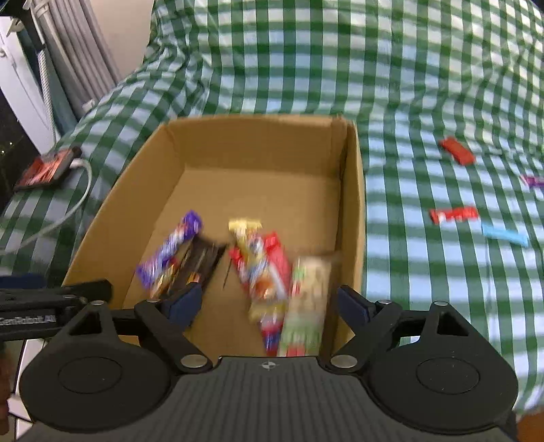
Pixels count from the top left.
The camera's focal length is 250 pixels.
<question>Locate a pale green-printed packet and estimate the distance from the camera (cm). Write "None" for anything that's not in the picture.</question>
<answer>(306, 306), 22 cm</answer>
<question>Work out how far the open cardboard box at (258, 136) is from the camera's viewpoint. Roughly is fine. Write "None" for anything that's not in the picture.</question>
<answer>33 cm</answer>
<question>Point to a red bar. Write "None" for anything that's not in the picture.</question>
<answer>(454, 214)</answer>
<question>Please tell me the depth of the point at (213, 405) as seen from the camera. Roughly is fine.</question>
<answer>4 cm</answer>
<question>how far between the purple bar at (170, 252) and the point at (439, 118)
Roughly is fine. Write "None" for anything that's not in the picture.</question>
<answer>57 cm</answer>
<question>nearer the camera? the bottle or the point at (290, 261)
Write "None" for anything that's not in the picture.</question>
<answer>None</answer>
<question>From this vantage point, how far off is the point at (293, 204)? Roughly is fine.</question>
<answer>34 cm</answer>
